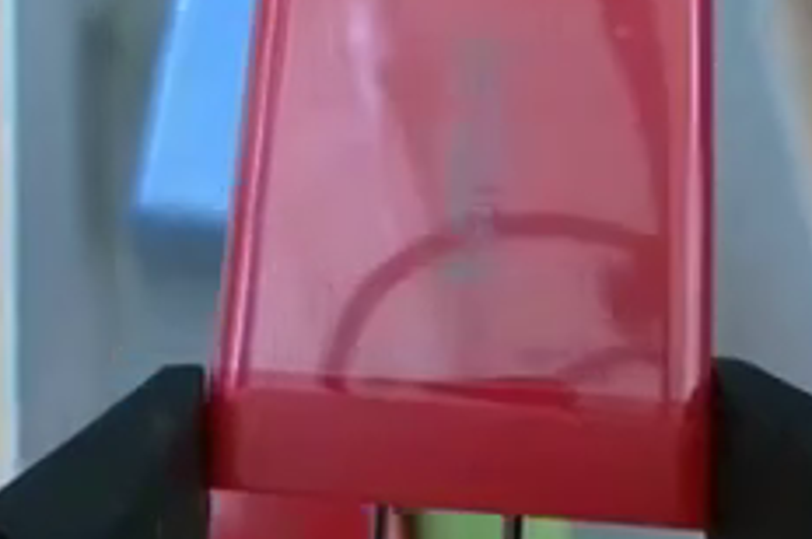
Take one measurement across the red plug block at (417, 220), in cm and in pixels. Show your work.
True size ≈ 4.1 cm
Edges: (235, 208), (710, 240)
Size in the image = √((710 − 235)² + (240 − 208)²) = 476 px
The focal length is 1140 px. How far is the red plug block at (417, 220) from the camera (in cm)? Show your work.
Depth = focal length × true size ÷ size in the image = 1140 × 4.1 ÷ 476 = 9.8 cm
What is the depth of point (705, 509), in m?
0.095
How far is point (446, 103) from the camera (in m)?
0.100
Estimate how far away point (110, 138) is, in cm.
25.1
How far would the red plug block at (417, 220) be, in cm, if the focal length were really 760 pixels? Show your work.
Depth = focal length × true size ÷ size in the image = 760 × 4.1 ÷ 476 = 6.5 cm
